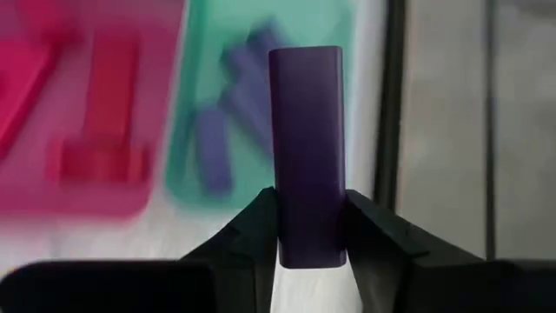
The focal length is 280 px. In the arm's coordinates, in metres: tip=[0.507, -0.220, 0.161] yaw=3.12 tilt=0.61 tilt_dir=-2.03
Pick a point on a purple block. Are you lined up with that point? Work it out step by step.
Purple block: at (306, 156)
Where the gripper would land if it went straight down: (303, 204)
Error right in the picture ≈ -0.006 m
Error up in the picture ≈ 0.014 m
Picture right, in the arm's axes = (cos(yaw), sin(yaw)) = (cos(3.12), sin(3.12)) = (-1.000, 0.022)
Picture up, in the arm's axes = (-sin(yaw), cos(yaw)) = (-0.022, -1.000)
Move = error right × picture right + error up × picture up = -0.006 × (-1.000, 0.022) + 0.014 × (-0.022, -1.000) = (0.006, -0.014) m
Target = tip + move = (0.507, -0.220) + (0.006, -0.014) = (0.513, -0.234) m
Length of the move = √(0.006² + (-0.014)²) = 0.015 m
Lined up (within 0.02 m)? 0.015 < 0.02, so yes
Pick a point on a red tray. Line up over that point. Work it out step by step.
Red tray: at (87, 103)
Where the gripper would land if it went straight down: (303, 204)
Error right in the picture ≈ -0.128 m
Error up in the picture ≈ 0.080 m
Picture right, in the arm's axes = (cos(yaw), sin(yaw)) = (cos(3.12), sin(3.12)) = (-1.000, 0.022)
Picture up, in the arm's axes = (-sin(yaw), cos(yaw)) = (-0.022, -1.000)
Move = error right × picture right + error up × picture up = -0.128 × (-1.000, 0.022) + 0.080 × (-0.022, -1.000) = (0.126, -0.083) m
Target = tip + move = (0.507, -0.220) + (0.126, -0.083) = (0.633, -0.303) m
Length of the move = √(0.126² + (-0.083)²) = 0.151 m
Lined up before moving (within 0.02 m)? 0.151 ≥ 0.02, so no
